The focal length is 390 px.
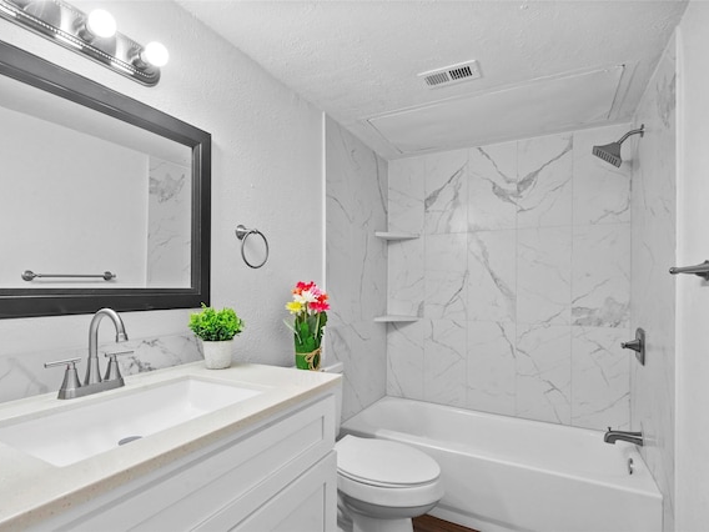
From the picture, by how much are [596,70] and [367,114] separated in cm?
113

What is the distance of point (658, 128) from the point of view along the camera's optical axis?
1770 mm

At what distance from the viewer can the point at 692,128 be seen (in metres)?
1.28

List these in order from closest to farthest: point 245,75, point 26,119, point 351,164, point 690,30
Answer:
point 26,119 → point 690,30 → point 245,75 → point 351,164

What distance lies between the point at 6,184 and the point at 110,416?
2.08ft

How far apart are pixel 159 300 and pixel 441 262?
6.89 feet

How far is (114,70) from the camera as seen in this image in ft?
3.85

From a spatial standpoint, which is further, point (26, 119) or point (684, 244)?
point (684, 244)

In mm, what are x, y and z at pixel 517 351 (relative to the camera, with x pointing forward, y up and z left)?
(2658, -572, -1087)

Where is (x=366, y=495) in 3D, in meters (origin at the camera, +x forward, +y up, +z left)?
(1.62, -0.95, -0.05)

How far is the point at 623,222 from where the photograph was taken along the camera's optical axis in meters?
2.43

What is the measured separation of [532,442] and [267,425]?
2146 mm

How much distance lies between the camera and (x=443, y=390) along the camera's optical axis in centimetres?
285

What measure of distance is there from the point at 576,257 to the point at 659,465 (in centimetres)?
123

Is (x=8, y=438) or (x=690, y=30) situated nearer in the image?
(x=8, y=438)

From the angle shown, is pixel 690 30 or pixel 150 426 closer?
pixel 150 426

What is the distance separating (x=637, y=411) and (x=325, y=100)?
2395mm

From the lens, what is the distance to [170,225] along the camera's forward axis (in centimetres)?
134

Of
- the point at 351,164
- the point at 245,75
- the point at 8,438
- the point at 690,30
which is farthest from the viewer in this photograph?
the point at 351,164

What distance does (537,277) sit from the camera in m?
2.64

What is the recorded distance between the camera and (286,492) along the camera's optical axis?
102 cm

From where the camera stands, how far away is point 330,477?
1232 mm

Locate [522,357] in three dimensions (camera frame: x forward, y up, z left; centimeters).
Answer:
(264, -61, -111)
